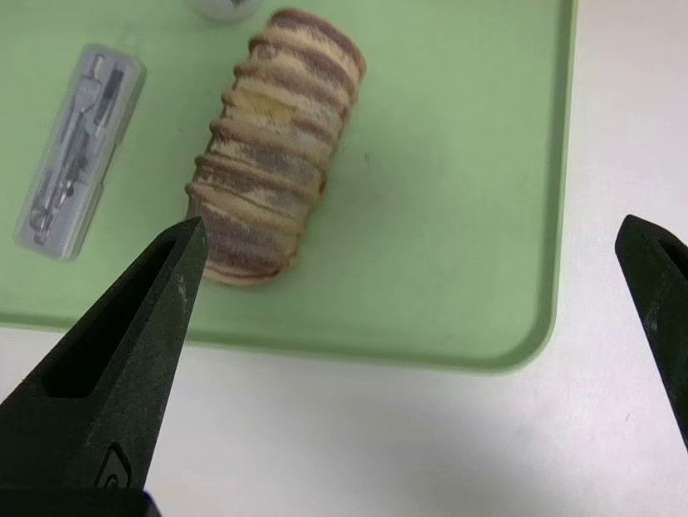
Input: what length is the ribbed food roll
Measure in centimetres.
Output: About 14.4 cm.
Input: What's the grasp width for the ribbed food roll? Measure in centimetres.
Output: About 6.5 cm.
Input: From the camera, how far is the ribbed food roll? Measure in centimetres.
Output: About 26.9 cm.
